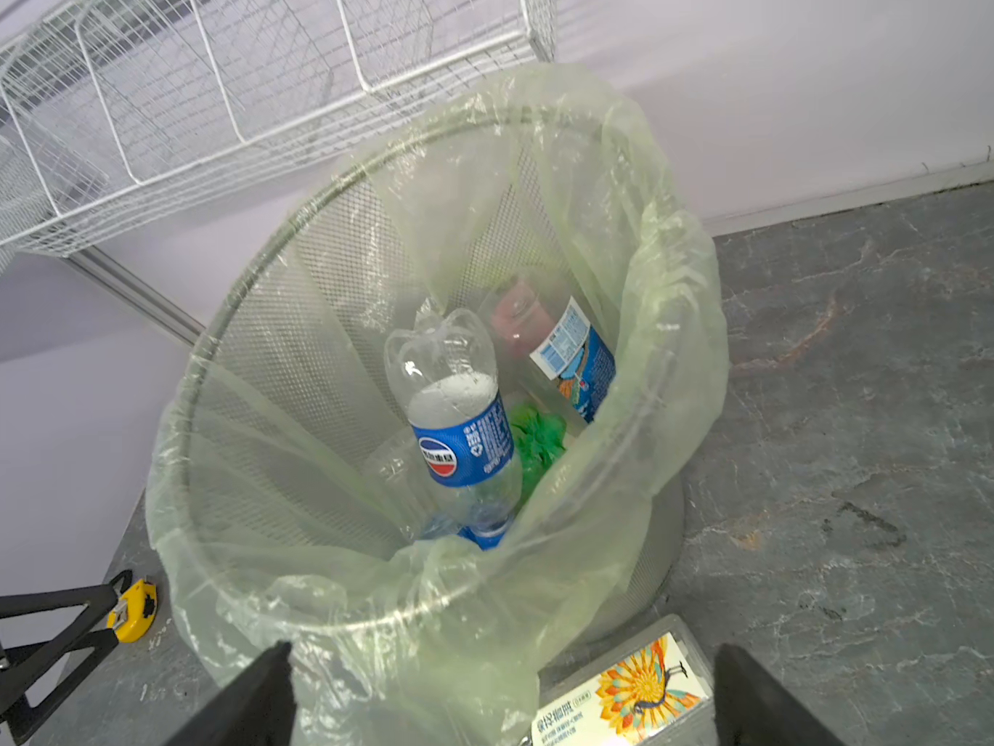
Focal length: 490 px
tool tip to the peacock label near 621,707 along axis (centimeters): 13
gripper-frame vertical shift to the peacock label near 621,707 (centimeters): 21 down
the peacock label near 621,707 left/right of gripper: right
